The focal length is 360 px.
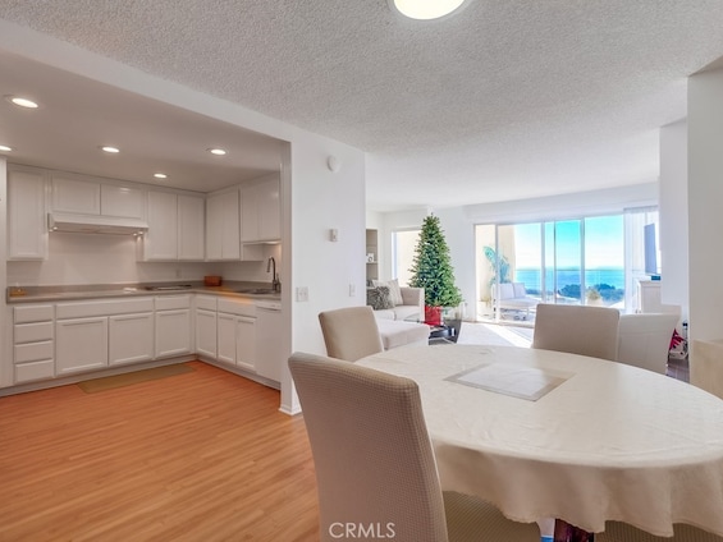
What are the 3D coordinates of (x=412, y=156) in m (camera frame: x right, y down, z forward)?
(0.55, -1.25, 3.99)

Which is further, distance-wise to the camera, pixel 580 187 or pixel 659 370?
pixel 580 187

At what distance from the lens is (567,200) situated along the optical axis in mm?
6491

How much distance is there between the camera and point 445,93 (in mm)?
2516

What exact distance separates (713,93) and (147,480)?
408 centimetres

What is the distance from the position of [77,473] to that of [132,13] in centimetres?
250

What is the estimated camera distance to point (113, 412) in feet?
9.84

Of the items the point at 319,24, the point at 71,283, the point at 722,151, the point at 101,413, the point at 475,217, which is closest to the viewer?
the point at 319,24

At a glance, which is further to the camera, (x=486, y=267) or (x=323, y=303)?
(x=486, y=267)

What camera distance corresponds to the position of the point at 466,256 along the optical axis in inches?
306

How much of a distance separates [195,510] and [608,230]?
7.01 meters

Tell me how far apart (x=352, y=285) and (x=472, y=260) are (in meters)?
4.83

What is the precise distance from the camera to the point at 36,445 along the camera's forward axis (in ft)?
8.02

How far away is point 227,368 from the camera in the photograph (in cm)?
426

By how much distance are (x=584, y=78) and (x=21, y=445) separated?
14.6 feet

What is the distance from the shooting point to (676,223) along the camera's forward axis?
3.03m

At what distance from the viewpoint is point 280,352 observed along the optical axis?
327cm

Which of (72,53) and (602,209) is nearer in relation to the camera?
(72,53)

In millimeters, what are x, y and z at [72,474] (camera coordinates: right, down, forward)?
(-1691, 1191, 2103)

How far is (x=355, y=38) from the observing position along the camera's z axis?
1.89 metres

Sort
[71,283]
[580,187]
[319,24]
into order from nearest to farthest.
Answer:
[319,24] < [71,283] < [580,187]

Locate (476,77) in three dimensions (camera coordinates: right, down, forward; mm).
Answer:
(718, -1214, 2295)

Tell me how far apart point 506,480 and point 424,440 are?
31 centimetres
